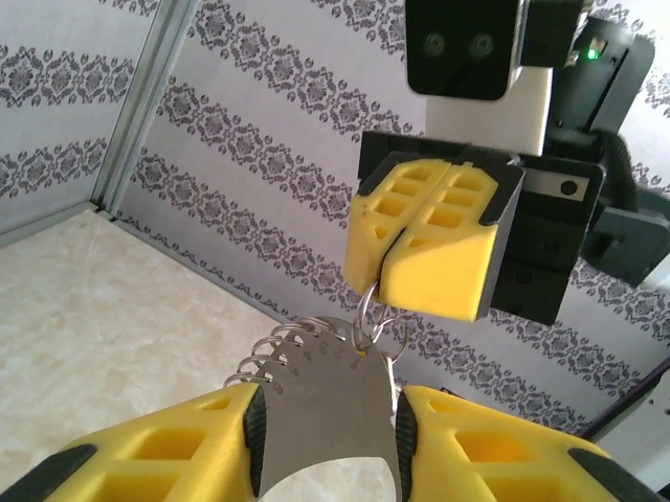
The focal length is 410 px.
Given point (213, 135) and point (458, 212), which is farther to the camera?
point (213, 135)

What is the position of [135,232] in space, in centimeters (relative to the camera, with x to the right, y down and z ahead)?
(-33.7, -3.8, 71.9)

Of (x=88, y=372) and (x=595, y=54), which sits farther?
(x=88, y=372)

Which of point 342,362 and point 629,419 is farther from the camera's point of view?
point 629,419

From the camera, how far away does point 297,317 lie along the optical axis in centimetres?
79.1

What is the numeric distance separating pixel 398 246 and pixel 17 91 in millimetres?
522

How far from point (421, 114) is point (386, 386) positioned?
1.890 feet

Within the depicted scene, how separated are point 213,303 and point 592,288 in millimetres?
628

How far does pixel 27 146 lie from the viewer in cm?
51.1

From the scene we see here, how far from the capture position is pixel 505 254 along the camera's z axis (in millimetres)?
177

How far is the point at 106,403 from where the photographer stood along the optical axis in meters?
0.423

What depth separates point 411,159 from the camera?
0.164m

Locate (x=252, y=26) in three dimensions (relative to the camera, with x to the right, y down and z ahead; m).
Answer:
(-0.112, -0.339, 0.608)

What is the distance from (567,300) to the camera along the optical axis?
70.6 cm

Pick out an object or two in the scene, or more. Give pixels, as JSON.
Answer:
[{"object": "thin wire ring", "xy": [369, 314]}, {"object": "keyring", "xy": [325, 418]}]

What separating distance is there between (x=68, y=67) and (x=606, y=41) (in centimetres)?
56.0

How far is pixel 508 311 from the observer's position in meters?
0.180

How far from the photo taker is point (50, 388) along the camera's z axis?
404 mm
